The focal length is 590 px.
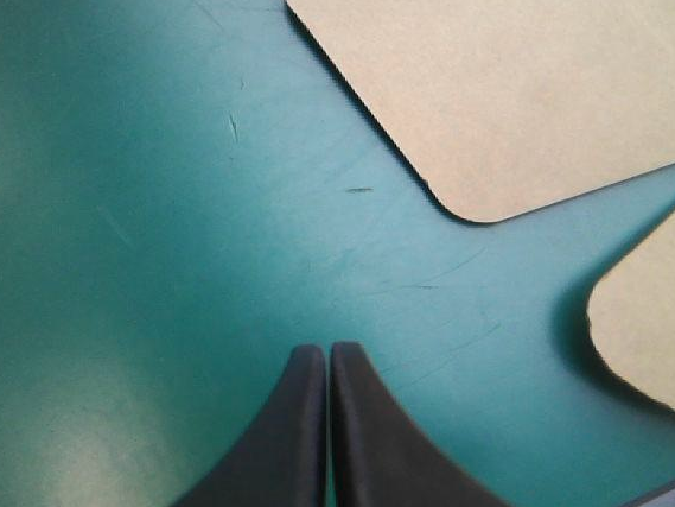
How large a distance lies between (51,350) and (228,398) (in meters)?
0.06

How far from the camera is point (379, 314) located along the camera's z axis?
7.84 inches

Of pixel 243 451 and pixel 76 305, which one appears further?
pixel 76 305

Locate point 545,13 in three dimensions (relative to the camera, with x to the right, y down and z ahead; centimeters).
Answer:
(7.6, -8.8, 21.6)

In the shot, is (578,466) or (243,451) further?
(578,466)

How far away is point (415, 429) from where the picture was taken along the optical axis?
0.281 feet

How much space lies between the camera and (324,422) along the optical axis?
98 mm

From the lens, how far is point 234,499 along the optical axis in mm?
68

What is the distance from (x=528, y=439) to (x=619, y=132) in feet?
0.36

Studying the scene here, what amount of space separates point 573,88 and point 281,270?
4.81 inches

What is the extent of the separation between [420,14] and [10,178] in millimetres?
159

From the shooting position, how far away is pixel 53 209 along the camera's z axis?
0.670ft

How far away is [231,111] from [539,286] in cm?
12.3

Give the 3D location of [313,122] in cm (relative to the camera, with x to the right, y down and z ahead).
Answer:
(-0.9, -4.7, 20.9)

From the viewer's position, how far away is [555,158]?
207 mm

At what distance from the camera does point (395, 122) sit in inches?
8.24

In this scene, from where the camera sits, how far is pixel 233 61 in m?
0.21

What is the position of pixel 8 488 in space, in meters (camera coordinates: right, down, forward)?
(-0.106, 0.076, 0.191)

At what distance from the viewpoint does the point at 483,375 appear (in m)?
0.20

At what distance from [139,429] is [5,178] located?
100mm
